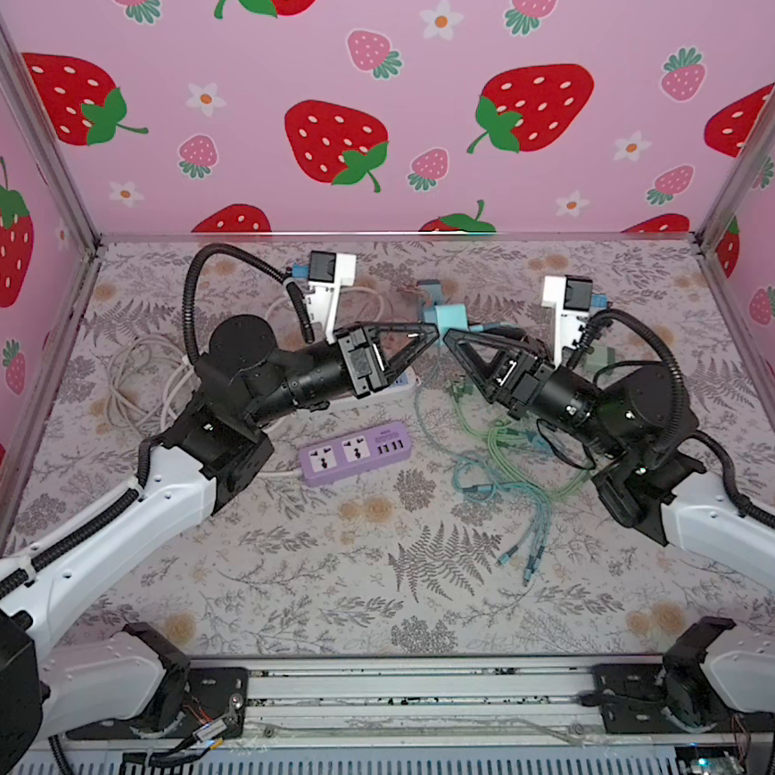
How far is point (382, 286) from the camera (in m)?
1.17
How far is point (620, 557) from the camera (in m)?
0.86
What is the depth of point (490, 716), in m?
0.75
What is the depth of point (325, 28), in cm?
96.1
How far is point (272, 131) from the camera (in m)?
1.11
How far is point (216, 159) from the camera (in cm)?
114.6
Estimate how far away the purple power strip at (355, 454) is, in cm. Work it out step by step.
Edges: (299, 469), (411, 439)
Real size ≈ 16.6 cm
Size in pixels = sqrt((411 - 299)^2 + (469 - 439)^2) = 116 px
Focal length ≈ 650 px
Depth = focal length * real size / size in pixels = 650 * 16.6 / 116 = 93.0 cm
